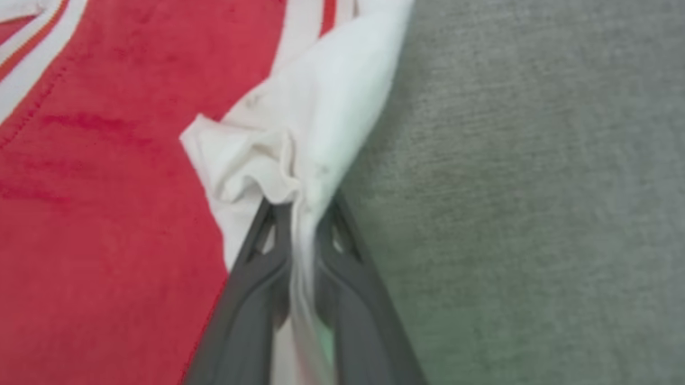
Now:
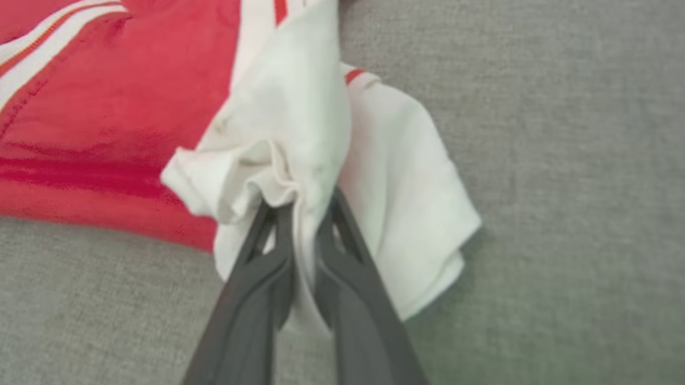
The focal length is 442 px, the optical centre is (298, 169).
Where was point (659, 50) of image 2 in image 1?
out of view
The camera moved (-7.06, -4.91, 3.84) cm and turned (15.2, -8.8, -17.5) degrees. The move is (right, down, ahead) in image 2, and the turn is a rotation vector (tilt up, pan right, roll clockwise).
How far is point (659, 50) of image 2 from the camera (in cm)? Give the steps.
In image 1: out of view, so can't triangulate
Depth by eye ~ 13.9 cm
